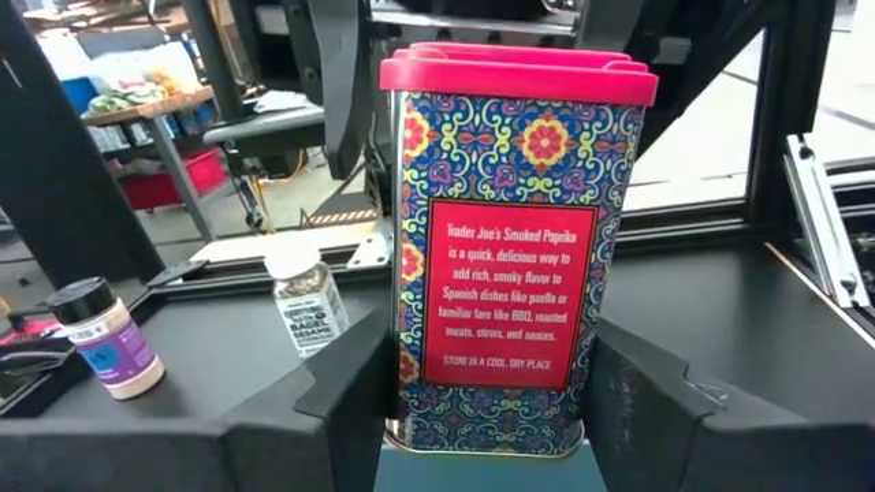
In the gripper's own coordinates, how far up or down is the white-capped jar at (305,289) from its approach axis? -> 101 millimetres down
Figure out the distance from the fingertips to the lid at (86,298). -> roughly 413 millimetres
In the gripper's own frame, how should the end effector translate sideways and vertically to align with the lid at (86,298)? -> 315 millimetres left, 112 millimetres down
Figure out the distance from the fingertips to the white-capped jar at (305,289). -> roughly 287 millimetres
